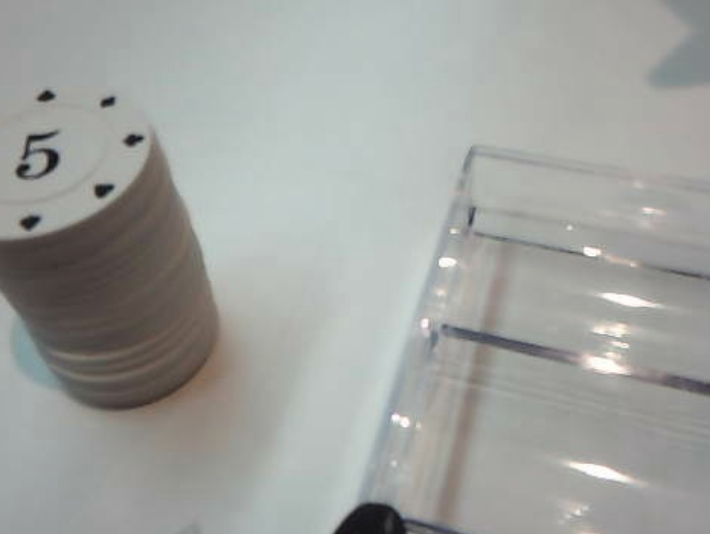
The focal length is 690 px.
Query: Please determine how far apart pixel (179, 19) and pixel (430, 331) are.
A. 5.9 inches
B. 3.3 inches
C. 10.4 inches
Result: A.
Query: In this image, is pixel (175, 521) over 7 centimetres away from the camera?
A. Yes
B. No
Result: A.
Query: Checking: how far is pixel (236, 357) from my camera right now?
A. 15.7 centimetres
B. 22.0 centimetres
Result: A.
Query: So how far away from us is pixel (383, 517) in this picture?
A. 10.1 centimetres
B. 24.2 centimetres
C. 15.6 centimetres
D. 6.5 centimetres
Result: A.
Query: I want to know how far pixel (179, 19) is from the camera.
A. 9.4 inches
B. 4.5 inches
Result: A.
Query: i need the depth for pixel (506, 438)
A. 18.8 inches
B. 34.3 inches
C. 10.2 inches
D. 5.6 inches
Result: D.
